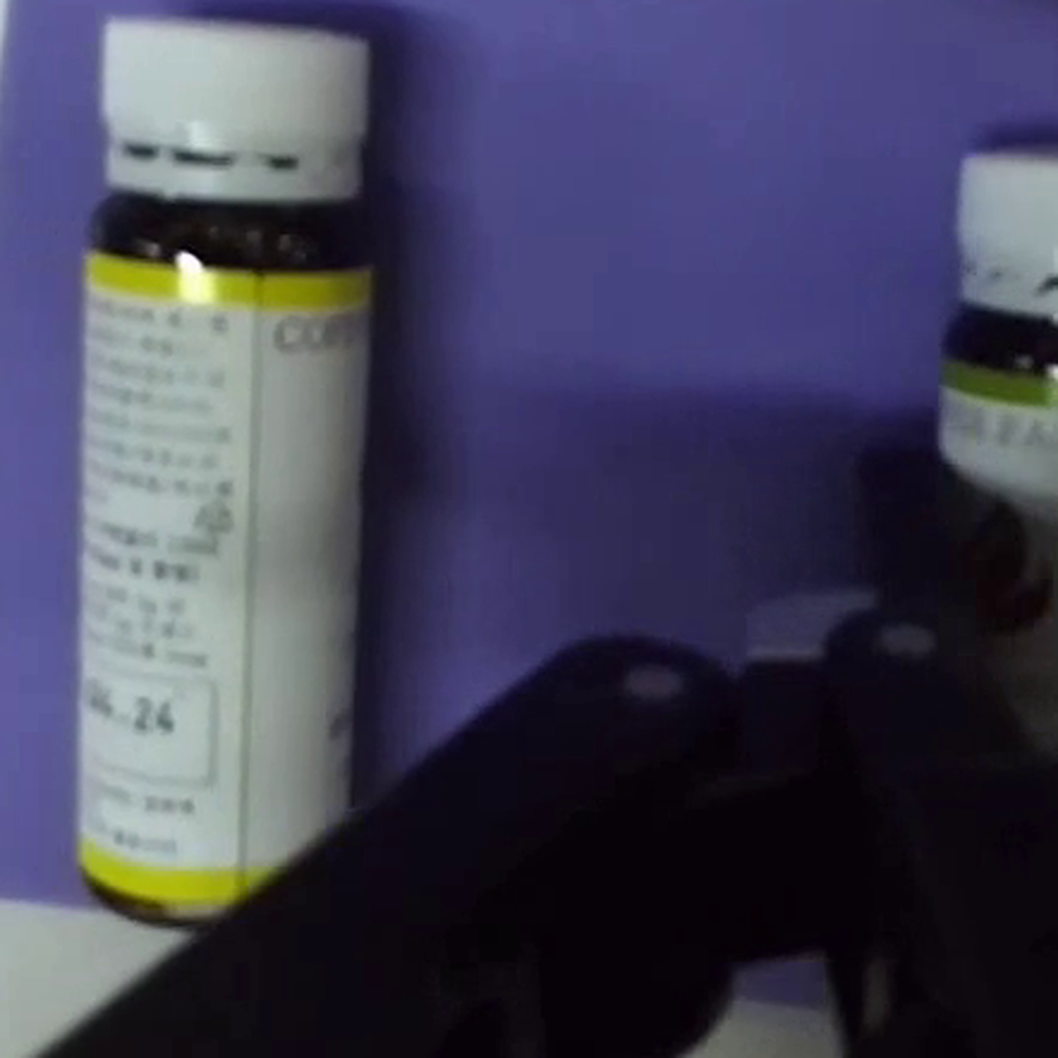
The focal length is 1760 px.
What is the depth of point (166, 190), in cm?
14.6
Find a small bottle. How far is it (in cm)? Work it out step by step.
Location: (221, 508)
Endpoints: (84, 469), (359, 478)
Span in pixels = sqrt((359 - 84)**2 + (478 - 469)**2) = 275 px
Physical span ~ 2.3 cm
Distance = focal length * physical span / span in pixels = 1760 * 2.3 / 275 = 14.7 cm
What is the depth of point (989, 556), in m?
0.160
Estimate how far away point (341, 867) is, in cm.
10.0
